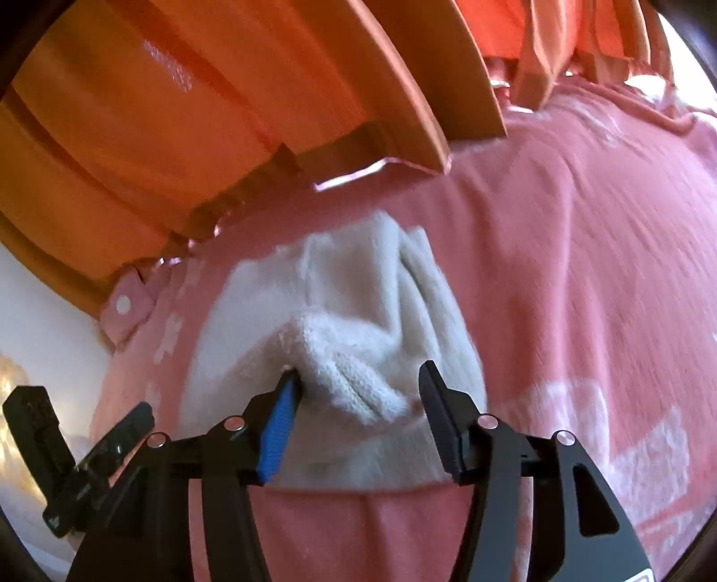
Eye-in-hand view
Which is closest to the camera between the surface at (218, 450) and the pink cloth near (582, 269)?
surface at (218, 450)
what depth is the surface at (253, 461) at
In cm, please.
6.3
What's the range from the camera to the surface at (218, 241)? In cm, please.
55.3
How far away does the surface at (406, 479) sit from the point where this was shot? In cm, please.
17.0
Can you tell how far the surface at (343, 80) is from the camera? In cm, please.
28.1
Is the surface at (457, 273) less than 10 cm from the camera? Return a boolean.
False
